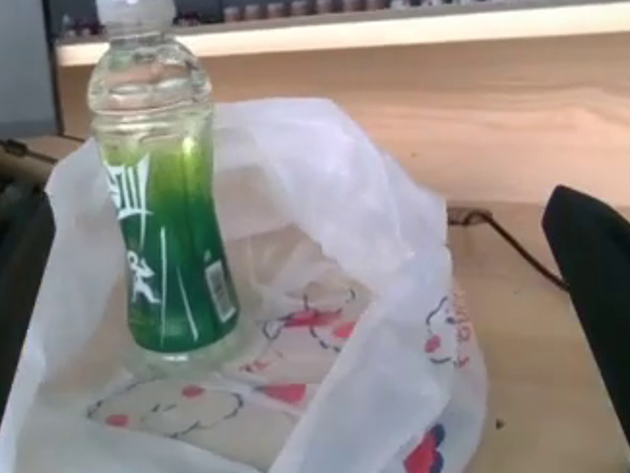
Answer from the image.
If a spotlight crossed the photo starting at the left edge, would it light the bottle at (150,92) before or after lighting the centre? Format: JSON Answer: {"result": "before"}
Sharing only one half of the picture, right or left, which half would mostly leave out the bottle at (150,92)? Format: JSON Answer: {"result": "right"}
